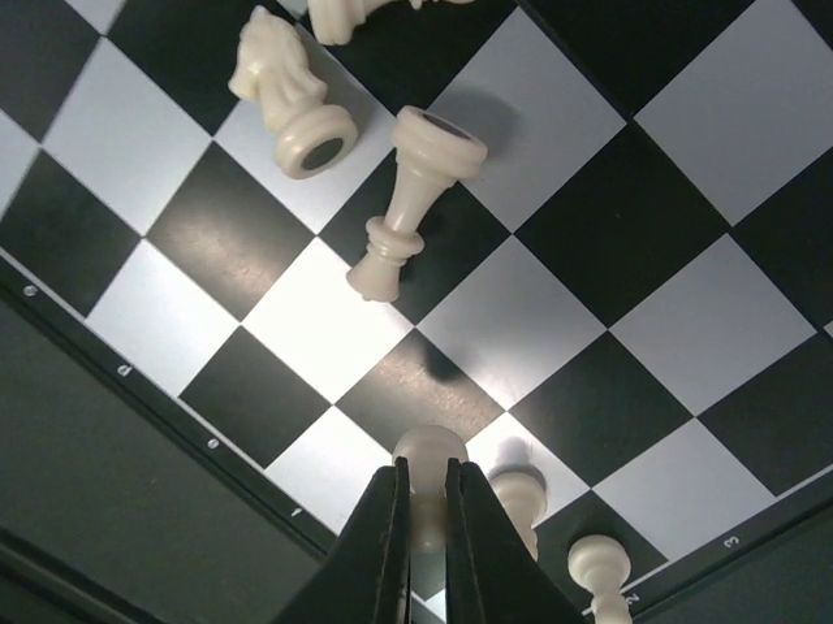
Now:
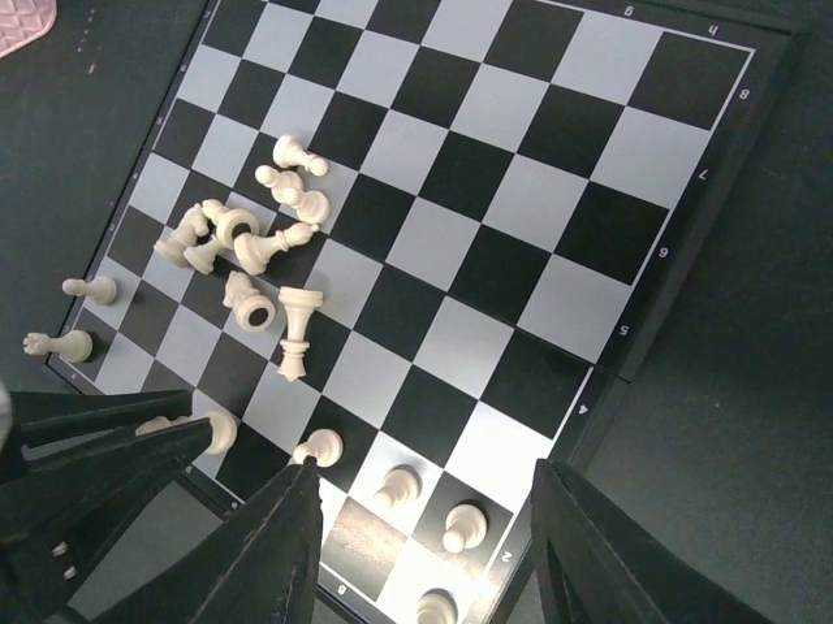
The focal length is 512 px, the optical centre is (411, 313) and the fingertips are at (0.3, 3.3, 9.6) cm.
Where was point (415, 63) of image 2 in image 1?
out of view
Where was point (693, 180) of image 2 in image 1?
out of view
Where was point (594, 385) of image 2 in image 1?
out of view
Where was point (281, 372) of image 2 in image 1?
[353, 284]
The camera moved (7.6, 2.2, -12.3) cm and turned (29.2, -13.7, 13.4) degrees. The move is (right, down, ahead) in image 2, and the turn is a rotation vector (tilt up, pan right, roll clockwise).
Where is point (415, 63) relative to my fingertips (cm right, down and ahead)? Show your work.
Same point in image 1: out of view, so can't triangulate
Depth ≈ 22.7 cm
Right of the camera = (x - centre x) · depth / focal length = (415 - 411) · 22.7 / 512 = 0.2 cm
Down from the camera = (y - centre y) · depth / focal length = (63 - 313) · 22.7 / 512 = -11.1 cm
Offset = (right, down, depth) - fingertips = (0.2, -11.1, 22.7) - (0.3, 3.3, 9.6) = (-0.1, -14.4, 13.1) cm
Between the fingers? no
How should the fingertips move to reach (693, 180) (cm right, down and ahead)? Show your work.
Same point in image 1: out of view, so can't triangulate
Depth ≈ 18.4 cm
Right of the camera ≈ 10.3 cm
Down from the camera ≈ -4.9 cm
Offset = (right, down, depth) - fingertips = (10.3, -4.9, 18.4) - (0.3, 3.3, 9.6) = (10.0, -8.2, 8.8) cm
Between the fingers? no
